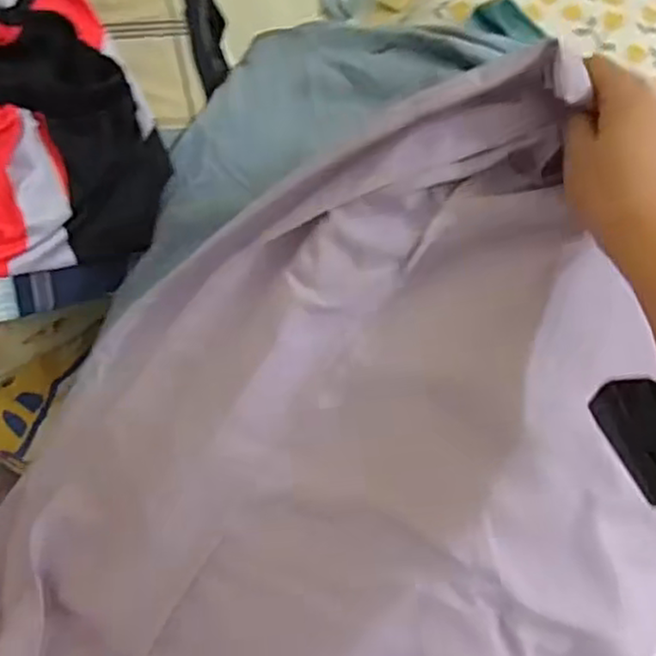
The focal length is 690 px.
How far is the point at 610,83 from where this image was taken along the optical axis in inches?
16.70

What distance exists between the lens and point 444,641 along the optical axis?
42.9 centimetres

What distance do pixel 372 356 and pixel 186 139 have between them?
267 mm

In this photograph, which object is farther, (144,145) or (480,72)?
(144,145)

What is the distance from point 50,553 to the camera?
1.570ft

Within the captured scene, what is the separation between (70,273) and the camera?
547 millimetres

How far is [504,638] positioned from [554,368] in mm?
179

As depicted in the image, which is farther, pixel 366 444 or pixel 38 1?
pixel 38 1

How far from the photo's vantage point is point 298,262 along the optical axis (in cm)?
47.1

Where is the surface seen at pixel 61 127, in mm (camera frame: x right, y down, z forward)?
(-201, -149, 523)

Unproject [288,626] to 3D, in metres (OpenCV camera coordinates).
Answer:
(-0.025, 0.187, 0.414)

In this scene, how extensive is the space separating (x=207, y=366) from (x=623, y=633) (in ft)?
1.105

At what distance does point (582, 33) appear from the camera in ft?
2.491

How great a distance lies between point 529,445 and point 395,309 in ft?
0.407

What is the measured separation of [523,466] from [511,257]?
140mm

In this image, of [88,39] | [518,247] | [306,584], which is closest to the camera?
[306,584]

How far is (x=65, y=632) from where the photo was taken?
17.65 inches

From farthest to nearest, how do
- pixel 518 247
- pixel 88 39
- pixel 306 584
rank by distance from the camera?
pixel 88 39
pixel 518 247
pixel 306 584

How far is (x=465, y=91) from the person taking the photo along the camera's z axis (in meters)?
0.427

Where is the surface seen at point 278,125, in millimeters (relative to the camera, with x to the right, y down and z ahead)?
(-42, -168, 594)

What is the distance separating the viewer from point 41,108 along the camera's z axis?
51.4 cm

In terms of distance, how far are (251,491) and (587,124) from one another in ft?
0.997

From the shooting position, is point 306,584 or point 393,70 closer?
point 306,584
